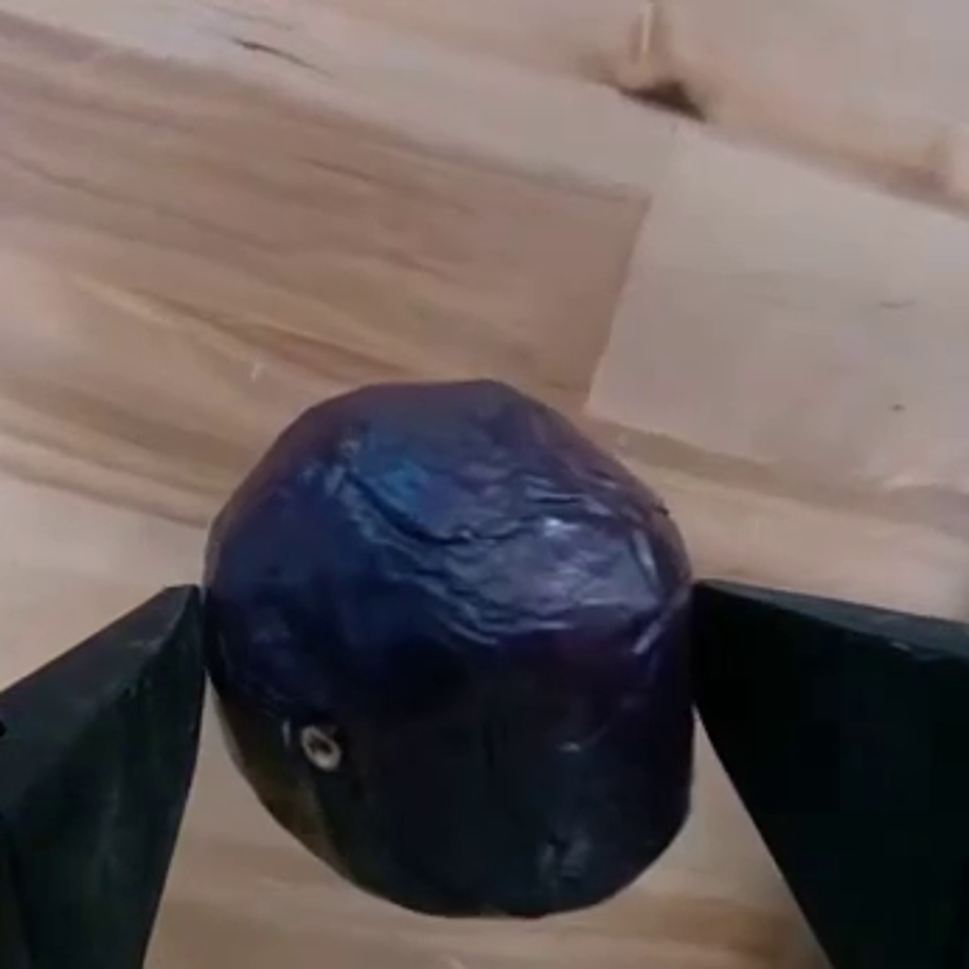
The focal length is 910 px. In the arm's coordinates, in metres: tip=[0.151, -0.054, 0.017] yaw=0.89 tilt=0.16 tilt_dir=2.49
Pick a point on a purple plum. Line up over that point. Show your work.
Purple plum: pixel (450, 647)
Where the gripper would land: (451, 621)
Gap right in the picture ≈ -0.002 m
Gap up in the picture ≈ 0.005 m (measured parallel to the ground, though from here the point appears below the landing spot)
Picture right, in the arm's axes = (cos(yaw), sin(yaw)) = (cos(0.89), sin(0.89)) = (0.629, 0.777)
Picture up, in the arm's axes = (-sin(yaw), cos(yaw)) = (-0.777, 0.629)
Move = gap right * picture right + gap up * picture up = -0.002 * (0.629, 0.777) + 0.005 * (-0.777, 0.629) = (-0.005, 0.002) m
Target = tip + move = (0.151, -0.054) + (-0.005, 0.002) = (0.146, -0.052) m
Length of the move = sqrt((-0.005)^2 + 0.002^2) = 0.005 m
Lined up before the move (within 0.02 m)? 0.005 < 0.02, so yes
